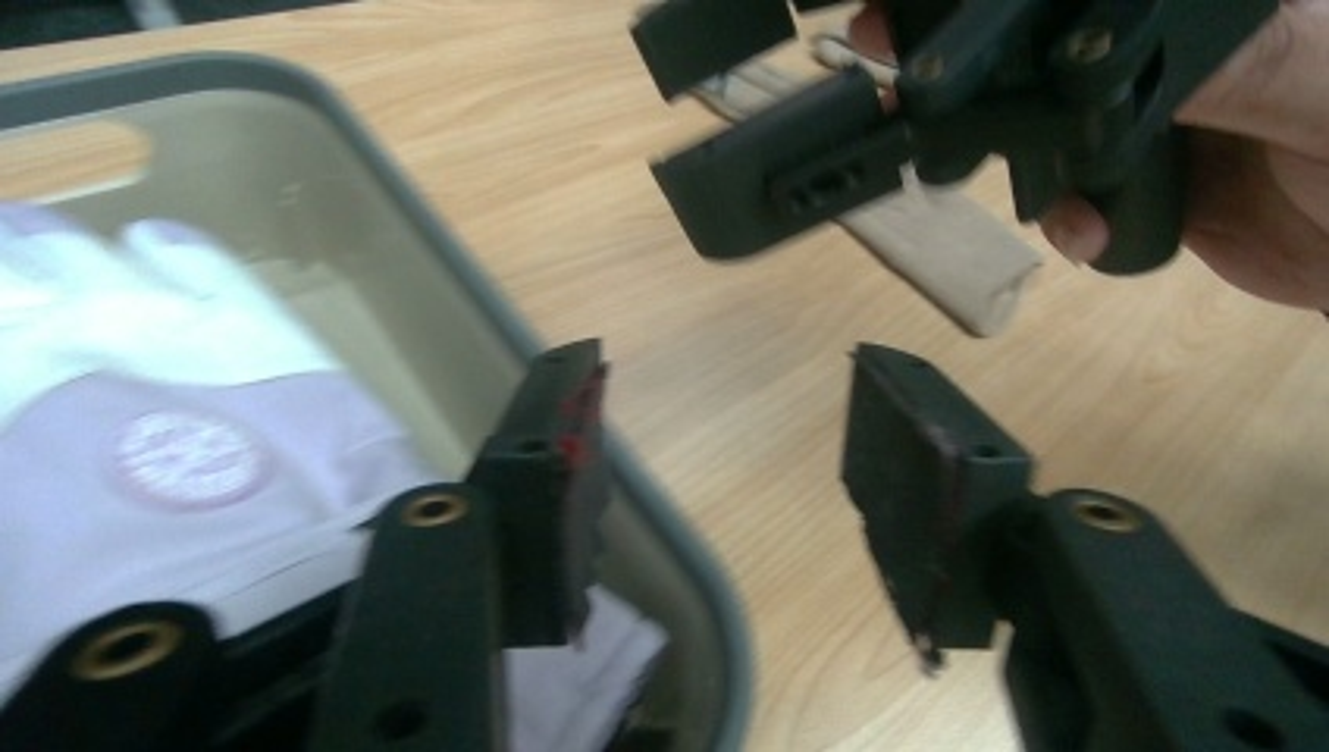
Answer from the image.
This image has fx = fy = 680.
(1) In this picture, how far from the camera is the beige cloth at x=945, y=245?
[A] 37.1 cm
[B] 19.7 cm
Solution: A
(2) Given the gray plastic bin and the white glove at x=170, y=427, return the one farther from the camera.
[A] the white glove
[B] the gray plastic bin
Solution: B
